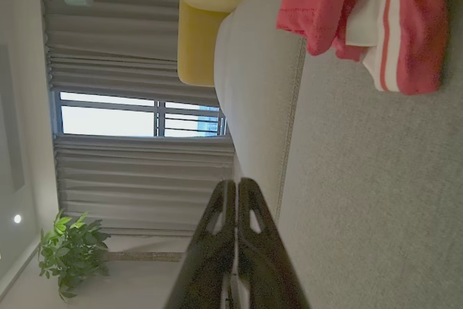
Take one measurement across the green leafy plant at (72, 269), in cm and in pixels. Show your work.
Physical size ~ 72.7 cm
Edges: (72, 297), (74, 222)
Size in pixels = sqrt((74 - 72)**2 + (297 - 222)**2) = 75 px
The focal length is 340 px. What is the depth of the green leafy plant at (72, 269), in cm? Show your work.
Distance = focal length * physical size / size in pixels = 340 * 72.7 / 75 = 329.6 cm
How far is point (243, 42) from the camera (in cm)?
102.7
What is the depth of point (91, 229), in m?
3.396
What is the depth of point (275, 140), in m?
0.629
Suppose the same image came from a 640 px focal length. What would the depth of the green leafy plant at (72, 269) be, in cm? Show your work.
Distance = focal length * physical size / size in pixels = 640 * 72.7 / 75 = 620.4 cm
